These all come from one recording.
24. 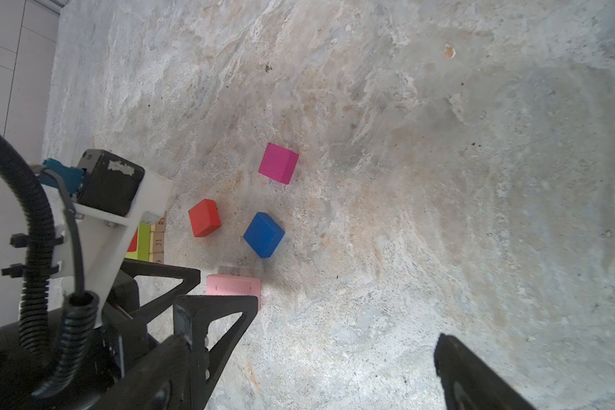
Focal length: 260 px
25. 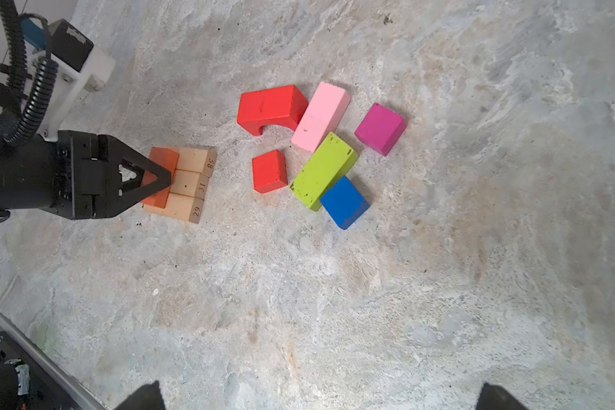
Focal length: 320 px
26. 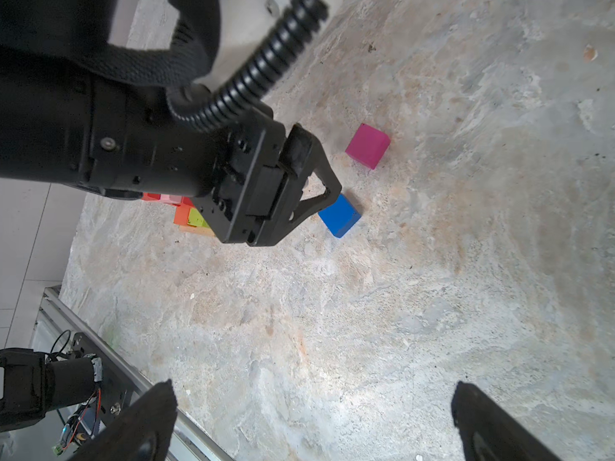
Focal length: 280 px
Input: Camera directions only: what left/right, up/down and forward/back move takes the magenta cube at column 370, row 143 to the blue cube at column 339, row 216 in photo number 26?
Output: 28 mm to the left / 64 mm down / 4 mm forward
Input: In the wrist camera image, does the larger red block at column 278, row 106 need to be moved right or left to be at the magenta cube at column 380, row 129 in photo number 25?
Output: right
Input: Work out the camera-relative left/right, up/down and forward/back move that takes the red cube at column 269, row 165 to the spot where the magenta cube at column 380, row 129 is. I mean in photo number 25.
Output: 98 mm to the right / 21 mm up / 42 mm back
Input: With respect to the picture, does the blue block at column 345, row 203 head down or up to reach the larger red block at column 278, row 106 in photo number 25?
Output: up
